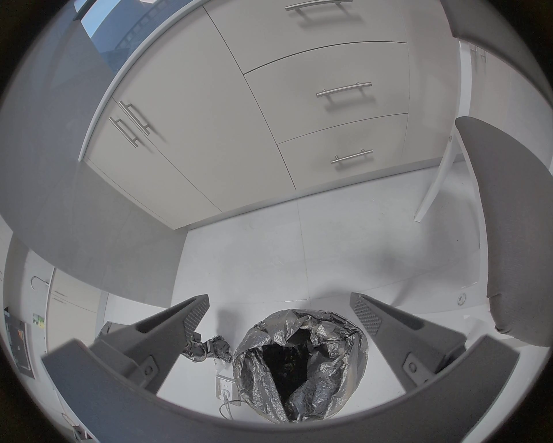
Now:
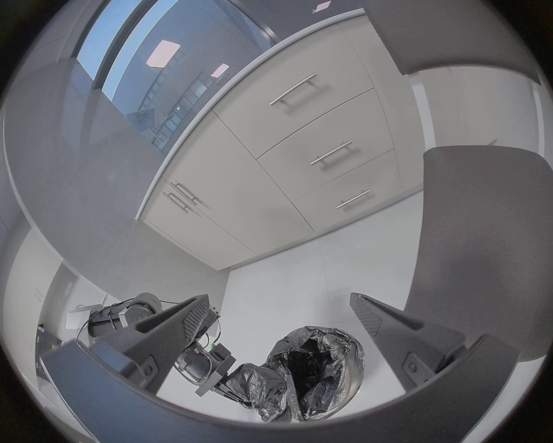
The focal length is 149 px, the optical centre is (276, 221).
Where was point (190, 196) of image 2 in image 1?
[143, 123]
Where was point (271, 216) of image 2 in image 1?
[247, 161]
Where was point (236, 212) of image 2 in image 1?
[202, 150]
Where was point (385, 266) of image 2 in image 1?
[373, 239]
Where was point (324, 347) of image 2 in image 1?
[319, 340]
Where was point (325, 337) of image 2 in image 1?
[321, 326]
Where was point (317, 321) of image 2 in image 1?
[293, 297]
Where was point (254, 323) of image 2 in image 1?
[214, 294]
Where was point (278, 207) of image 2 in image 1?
[259, 149]
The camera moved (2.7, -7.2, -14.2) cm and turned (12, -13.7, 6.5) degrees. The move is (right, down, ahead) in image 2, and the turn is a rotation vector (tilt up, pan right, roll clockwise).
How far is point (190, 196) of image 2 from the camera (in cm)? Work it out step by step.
Match in image 1: (143, 123)
Lens distortion: too large to triangulate
Depth by eye ≈ 60.8 cm
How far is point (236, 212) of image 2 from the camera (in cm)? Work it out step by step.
Match in image 1: (202, 150)
Lens distortion: too large to triangulate
Depth by eye ≈ 66.5 cm
